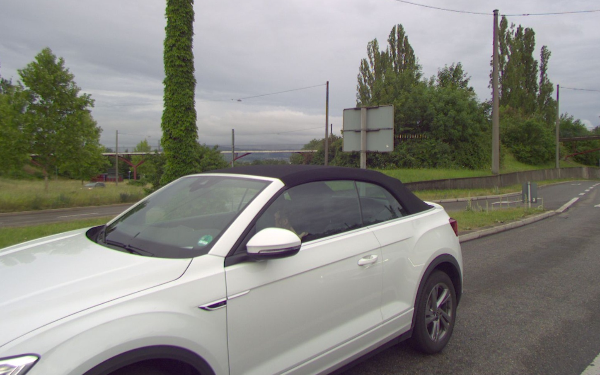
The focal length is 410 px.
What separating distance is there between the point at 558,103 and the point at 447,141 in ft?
146

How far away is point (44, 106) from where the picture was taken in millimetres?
28196

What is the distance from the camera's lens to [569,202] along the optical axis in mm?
20089

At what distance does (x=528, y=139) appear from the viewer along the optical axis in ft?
153

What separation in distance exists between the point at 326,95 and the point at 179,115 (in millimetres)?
30105

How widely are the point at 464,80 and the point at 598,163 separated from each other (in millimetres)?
50589

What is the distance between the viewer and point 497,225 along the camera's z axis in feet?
34.4

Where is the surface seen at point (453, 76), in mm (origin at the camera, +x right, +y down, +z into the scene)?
(13872, -9636, 37225)

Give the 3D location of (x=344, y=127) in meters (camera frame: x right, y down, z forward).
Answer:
(1.61, -2.09, 14.89)

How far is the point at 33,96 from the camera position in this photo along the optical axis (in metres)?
28.9

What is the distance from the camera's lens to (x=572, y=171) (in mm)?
58140

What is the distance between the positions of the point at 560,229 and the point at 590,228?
82 cm

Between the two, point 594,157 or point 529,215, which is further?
point 594,157

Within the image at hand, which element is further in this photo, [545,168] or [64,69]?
[545,168]

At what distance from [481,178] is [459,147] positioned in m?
7.78

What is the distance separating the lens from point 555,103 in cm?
6562

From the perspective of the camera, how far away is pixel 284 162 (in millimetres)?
3409

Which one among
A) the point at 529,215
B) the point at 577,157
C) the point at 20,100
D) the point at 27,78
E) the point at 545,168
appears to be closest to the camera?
the point at 529,215

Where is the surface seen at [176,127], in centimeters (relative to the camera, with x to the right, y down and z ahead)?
(-426, -199, 1401)

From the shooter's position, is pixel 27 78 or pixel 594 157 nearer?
pixel 27 78

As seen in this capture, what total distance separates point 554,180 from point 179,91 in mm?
40039

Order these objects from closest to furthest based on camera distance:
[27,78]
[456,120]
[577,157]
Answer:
[27,78]
[456,120]
[577,157]

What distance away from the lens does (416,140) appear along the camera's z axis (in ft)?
110
